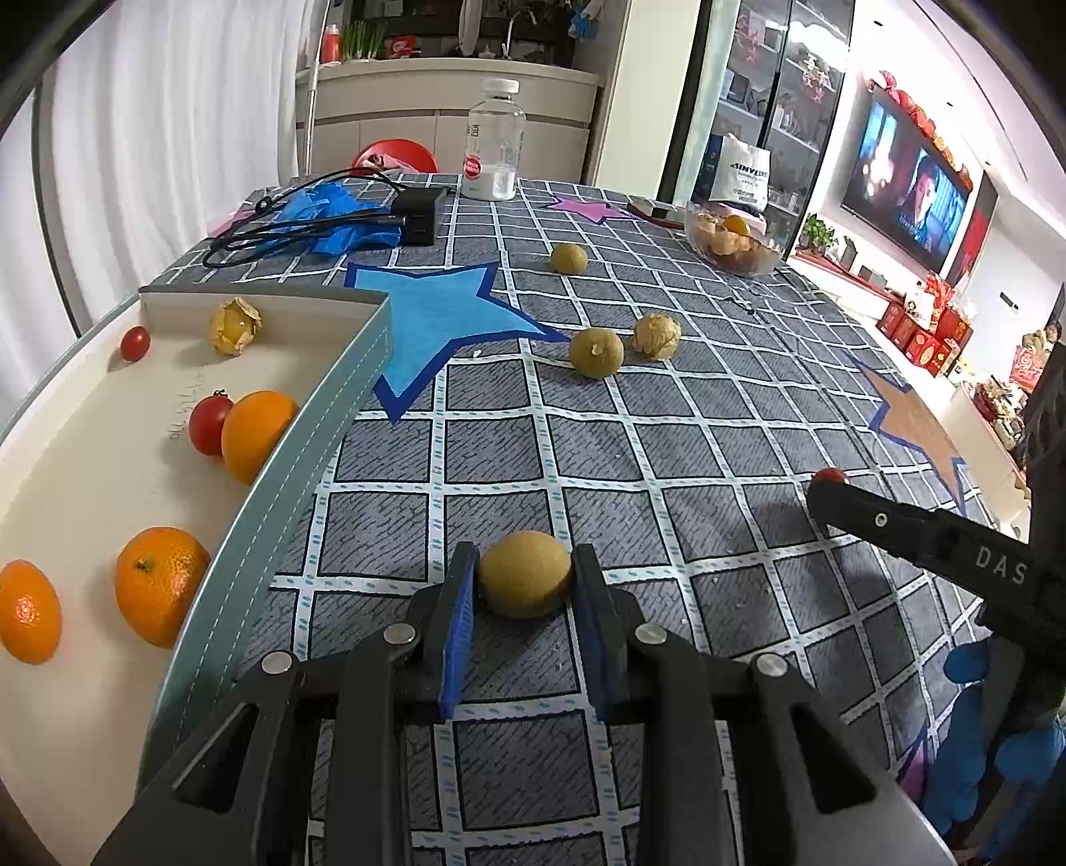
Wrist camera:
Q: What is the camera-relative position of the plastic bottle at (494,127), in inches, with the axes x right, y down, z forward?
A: [-1.3, -14.7, 14.0]
